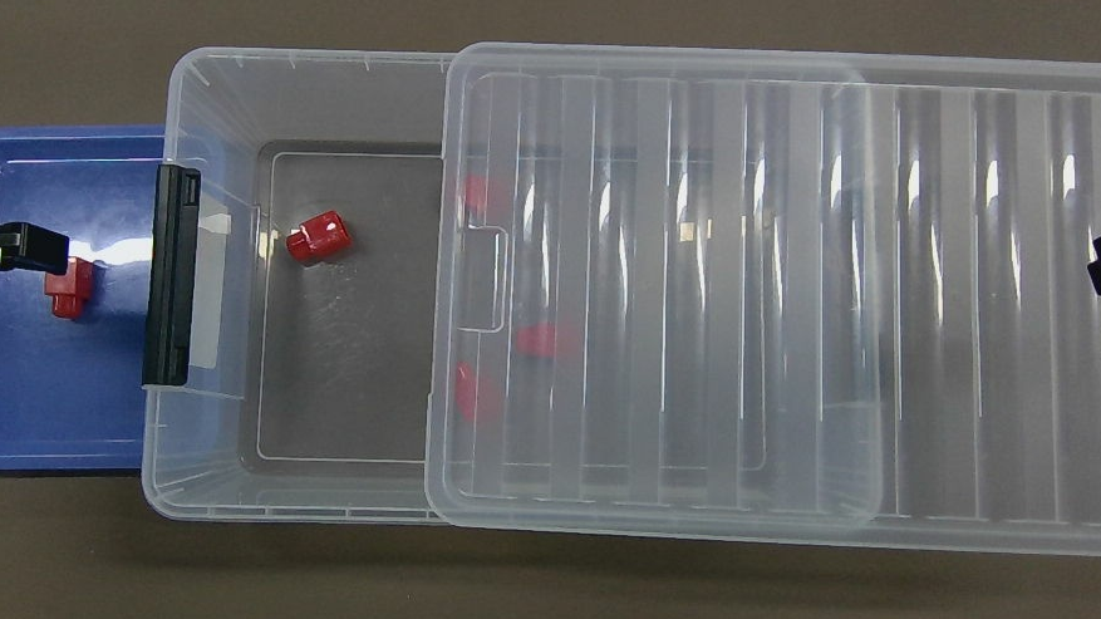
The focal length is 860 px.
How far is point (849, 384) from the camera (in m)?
0.680
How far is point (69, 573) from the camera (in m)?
0.819
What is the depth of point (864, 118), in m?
0.703
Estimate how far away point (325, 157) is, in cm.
87.7
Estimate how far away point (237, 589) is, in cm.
83.1
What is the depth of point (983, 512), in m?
0.652
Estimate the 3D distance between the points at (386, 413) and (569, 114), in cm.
34.2
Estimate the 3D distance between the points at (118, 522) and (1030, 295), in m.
0.827
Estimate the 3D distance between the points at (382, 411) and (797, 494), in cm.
39.2
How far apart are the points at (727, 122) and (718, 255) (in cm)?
11.0
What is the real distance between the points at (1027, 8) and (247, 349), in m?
0.870
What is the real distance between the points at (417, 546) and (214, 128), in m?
0.455
